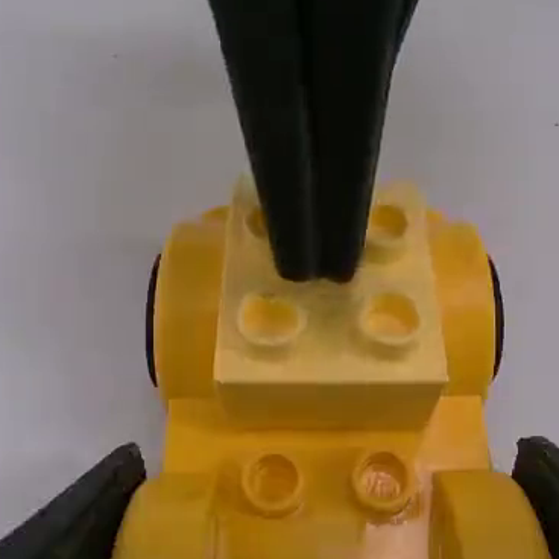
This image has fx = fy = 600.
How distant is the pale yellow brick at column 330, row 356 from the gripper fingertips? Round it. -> around 1 inch
